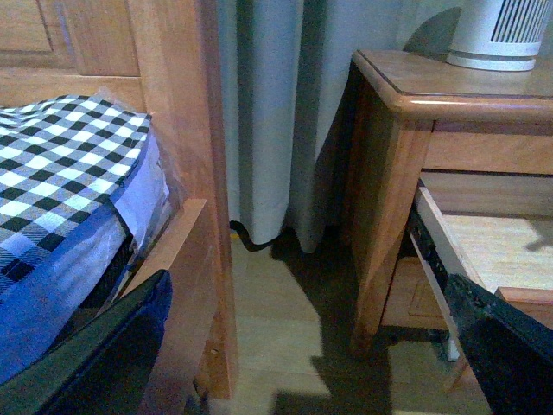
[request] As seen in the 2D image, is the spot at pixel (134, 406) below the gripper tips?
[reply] Yes.
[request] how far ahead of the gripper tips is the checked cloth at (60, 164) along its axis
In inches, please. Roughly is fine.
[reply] Approx. 6 in.
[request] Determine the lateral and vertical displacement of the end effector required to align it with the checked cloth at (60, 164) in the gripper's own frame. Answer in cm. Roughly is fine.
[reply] Left 16 cm, down 2 cm.
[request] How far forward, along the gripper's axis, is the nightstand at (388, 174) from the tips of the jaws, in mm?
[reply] Approx. 331 mm.
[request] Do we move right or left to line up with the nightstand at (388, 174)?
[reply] Right.
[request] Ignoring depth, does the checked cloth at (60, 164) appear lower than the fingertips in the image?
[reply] No.
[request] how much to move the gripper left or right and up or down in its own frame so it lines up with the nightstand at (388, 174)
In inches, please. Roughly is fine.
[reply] Right 5 in, down 4 in.
